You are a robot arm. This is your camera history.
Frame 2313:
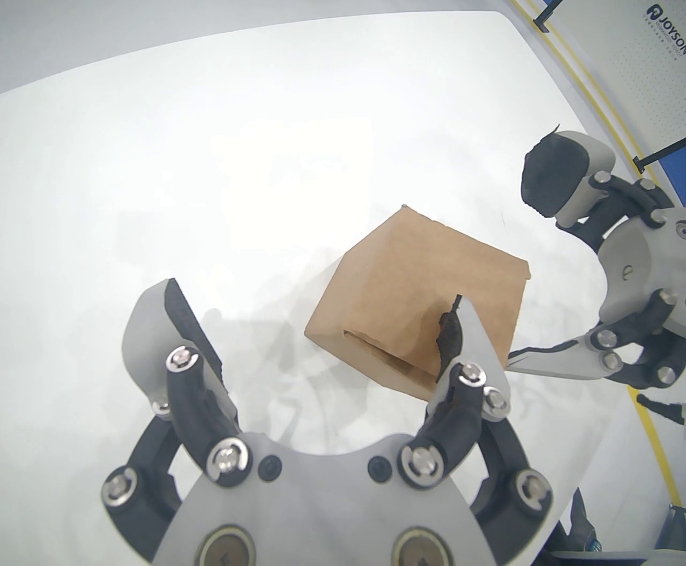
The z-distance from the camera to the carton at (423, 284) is 13.1 centimetres.
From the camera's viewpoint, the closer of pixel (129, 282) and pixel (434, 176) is pixel (129, 282).
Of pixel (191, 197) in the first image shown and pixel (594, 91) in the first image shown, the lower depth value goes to pixel (191, 197) in the first image shown.
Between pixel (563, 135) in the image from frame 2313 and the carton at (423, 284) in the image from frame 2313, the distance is 12.1 centimetres.
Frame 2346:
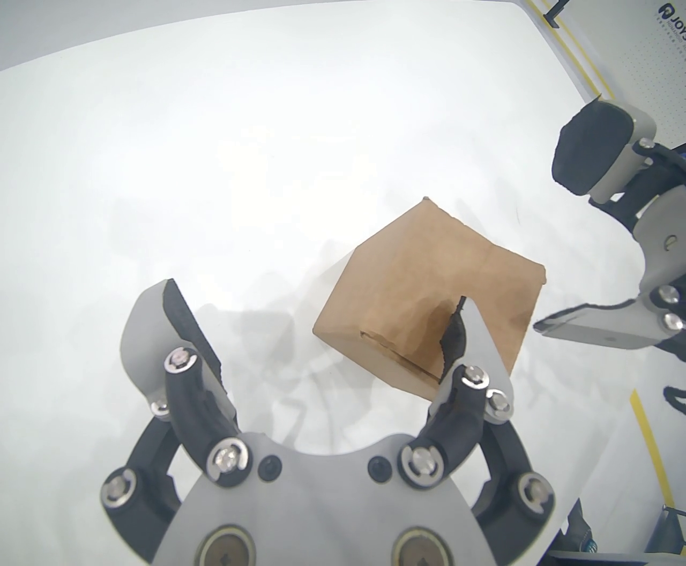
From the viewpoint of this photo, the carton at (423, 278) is 12.7 centimetres away.
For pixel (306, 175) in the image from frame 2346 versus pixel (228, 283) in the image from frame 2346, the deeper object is pixel (306, 175) in the image from frame 2346.
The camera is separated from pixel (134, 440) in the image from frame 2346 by 14.0 centimetres.
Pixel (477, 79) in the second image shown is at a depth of 30.2 centimetres.
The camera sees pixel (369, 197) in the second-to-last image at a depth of 23.7 centimetres.
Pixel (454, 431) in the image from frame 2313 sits 6.5 centimetres from the camera.
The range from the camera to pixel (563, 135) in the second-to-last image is 13.6 centimetres.
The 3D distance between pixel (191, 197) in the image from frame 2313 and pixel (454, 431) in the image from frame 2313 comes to 20.7 centimetres.
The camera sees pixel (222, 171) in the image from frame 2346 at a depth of 18.1 centimetres.
